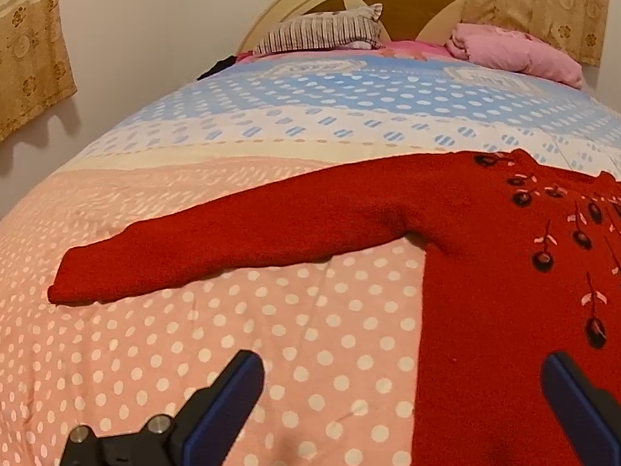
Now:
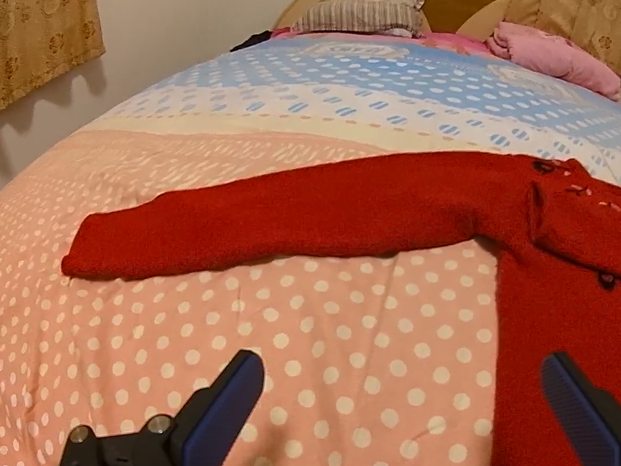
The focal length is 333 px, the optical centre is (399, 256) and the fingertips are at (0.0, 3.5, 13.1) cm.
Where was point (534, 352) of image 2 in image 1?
[458, 337]
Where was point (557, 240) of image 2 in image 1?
[490, 229]
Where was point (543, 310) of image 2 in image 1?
[469, 296]
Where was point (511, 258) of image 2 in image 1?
[438, 251]
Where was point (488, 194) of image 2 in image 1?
[421, 193]
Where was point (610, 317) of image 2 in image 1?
[545, 297]
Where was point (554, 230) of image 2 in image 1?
[487, 219]
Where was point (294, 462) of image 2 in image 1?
[236, 444]
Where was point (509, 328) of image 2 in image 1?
[432, 315]
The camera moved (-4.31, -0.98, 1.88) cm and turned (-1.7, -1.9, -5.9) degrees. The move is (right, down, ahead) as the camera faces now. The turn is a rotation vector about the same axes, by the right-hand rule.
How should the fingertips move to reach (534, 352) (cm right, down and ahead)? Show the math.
In image 1: (458, 337)
Lens distortion: too large to triangulate
Depth by eye ≈ 18.2 cm
Right of the camera ≈ 8.1 cm
Down from the camera ≈ 5.8 cm
From the fingertips = (right, down, depth) − fingertips = (8.1, 5.8, 18.2) − (0.0, 3.5, 13.1) = (8.1, 2.3, 5.1) cm
If I closed now, would that point be between the fingertips? no
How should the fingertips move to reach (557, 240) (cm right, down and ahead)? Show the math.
In image 1: (490, 229)
Lens distortion: too large to triangulate
Depth by eye ≈ 24.5 cm
Right of the camera ≈ 12.7 cm
Down from the camera ≈ -1.3 cm
From the fingertips = (right, down, depth) − fingertips = (12.7, -1.3, 24.5) − (0.0, 3.5, 13.1) = (12.7, -4.8, 11.4) cm
If I closed now, would that point be between the fingertips? no
